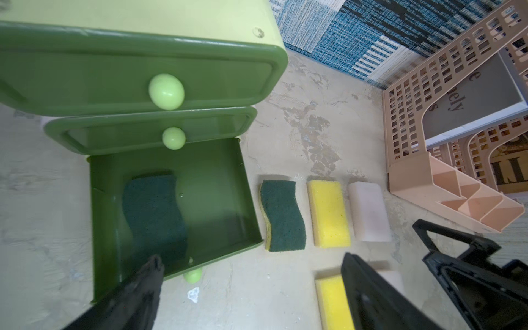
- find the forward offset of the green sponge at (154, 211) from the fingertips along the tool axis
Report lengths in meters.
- About 0.138 m, forward only.
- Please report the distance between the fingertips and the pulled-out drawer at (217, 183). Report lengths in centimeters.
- Looks like 22.6 cm.
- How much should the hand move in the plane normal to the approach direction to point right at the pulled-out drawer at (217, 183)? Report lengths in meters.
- It's 0.065 m left and 0.084 m down.
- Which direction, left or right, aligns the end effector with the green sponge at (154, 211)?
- Looks like left.
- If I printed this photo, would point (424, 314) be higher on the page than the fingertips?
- No.
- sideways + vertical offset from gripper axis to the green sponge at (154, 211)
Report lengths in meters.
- It's 0.141 m left and 0.088 m down in the gripper's frame.
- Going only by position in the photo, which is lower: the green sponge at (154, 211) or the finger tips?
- In the photo, the finger tips appear lower than the green sponge at (154, 211).
